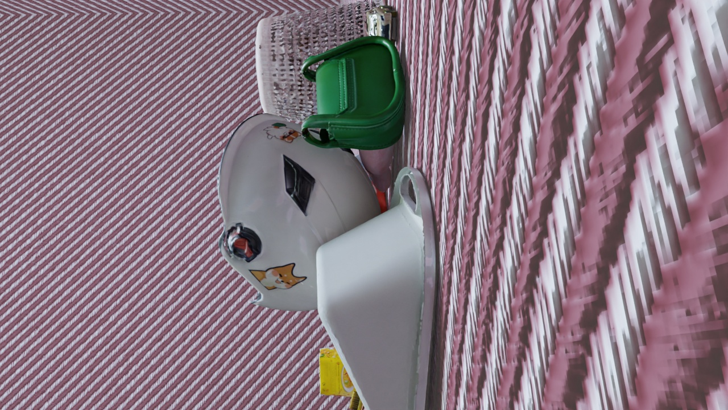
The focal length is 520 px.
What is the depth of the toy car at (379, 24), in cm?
66.5
